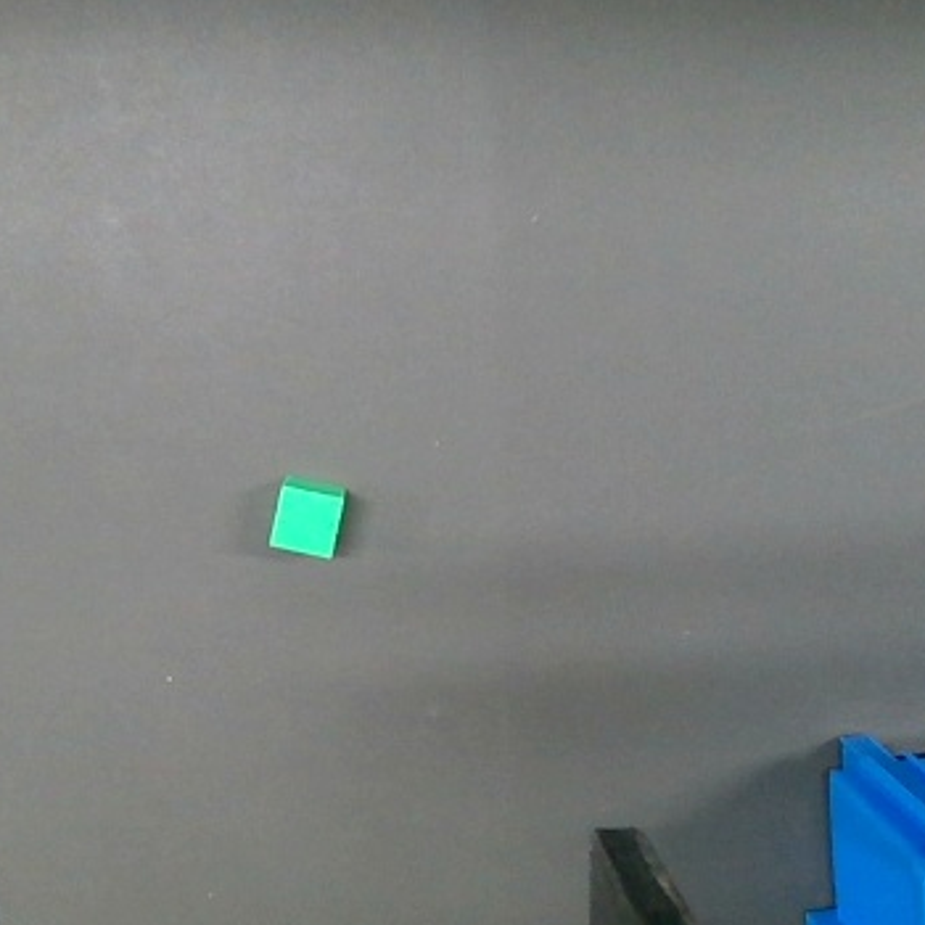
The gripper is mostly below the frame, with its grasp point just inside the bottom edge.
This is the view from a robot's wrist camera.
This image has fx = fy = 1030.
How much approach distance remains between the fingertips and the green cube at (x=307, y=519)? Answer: about 42.6 centimeters
